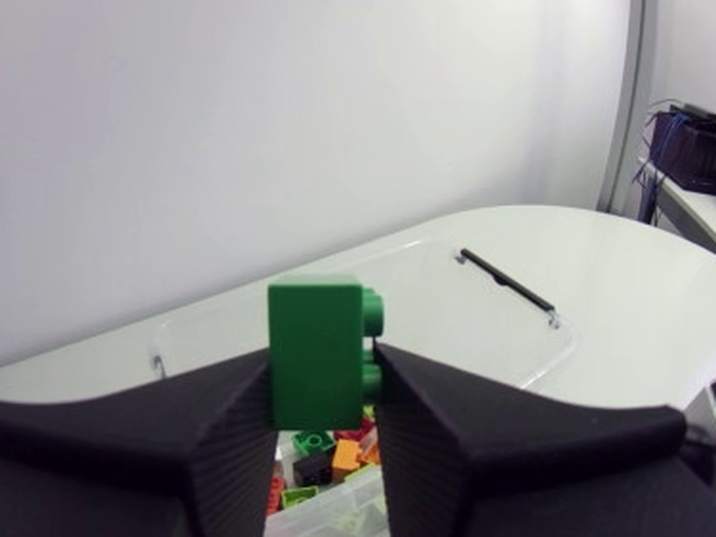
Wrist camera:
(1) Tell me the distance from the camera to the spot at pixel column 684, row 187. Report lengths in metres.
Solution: Maybe 1.072 m.
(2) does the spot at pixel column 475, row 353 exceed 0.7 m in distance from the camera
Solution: no
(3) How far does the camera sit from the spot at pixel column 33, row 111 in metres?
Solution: Around 0.360 m.
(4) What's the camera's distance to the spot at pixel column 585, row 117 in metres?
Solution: About 1.101 m from the camera.
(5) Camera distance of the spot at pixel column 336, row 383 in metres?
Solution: It's about 0.096 m away.
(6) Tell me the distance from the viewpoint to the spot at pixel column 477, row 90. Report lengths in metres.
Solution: Maybe 0.780 m.
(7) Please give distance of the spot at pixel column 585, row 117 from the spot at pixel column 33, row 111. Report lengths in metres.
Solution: 1.311 m
